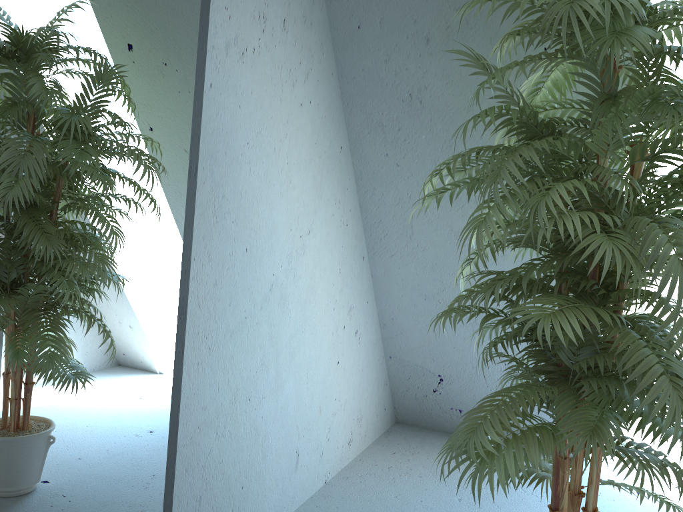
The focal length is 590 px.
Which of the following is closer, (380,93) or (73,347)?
(73,347)

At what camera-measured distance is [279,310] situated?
2.17m

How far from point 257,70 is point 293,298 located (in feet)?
2.77

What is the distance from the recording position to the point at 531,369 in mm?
1552

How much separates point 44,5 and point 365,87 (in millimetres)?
1455

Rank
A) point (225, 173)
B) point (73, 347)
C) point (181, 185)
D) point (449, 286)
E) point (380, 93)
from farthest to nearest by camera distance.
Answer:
point (449, 286), point (380, 93), point (225, 173), point (181, 185), point (73, 347)

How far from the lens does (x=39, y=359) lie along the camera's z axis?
123 cm

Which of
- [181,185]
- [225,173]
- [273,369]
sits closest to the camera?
[181,185]

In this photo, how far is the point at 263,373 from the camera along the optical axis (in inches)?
82.4

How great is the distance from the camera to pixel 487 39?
215cm

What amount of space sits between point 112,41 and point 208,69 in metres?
0.34

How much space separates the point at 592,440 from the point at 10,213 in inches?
49.8

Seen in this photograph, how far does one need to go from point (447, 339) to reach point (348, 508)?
3.41 feet

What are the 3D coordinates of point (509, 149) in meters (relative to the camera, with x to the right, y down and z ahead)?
(0.46, -0.29, 1.63)

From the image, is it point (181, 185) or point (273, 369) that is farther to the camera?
point (273, 369)

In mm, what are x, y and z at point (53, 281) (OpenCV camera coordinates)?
(-608, 53, 1247)

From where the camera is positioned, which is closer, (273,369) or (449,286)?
(273,369)

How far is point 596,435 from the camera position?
49.5 inches

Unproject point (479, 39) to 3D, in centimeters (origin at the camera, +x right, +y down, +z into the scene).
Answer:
(50, -79, 216)

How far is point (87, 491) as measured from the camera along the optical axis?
1389mm

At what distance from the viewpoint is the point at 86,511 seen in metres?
1.39

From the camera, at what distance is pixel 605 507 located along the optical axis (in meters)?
2.73

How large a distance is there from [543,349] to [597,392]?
42 cm
